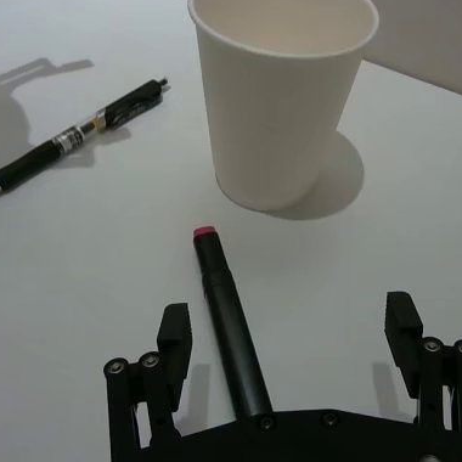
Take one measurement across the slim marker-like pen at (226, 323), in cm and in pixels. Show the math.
Real size ~ 1.5 cm
Endpoints: (213, 327), (244, 318)
Apparent size = sqrt((244 - 213)**2 + (327 - 318)**2) = 32 px
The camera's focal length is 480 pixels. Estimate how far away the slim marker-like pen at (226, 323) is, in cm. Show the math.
Distance from the camera = focal length * real size / apparent size = 480 * 1.5 / 32 = 22.5 cm
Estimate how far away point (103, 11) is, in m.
0.417
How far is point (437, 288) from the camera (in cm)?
25.7
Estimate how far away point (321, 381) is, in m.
0.220
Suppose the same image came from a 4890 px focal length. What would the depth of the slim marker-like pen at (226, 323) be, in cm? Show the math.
Distance from the camera = focal length * real size / apparent size = 4890 * 1.5 / 32 = 229.2 cm
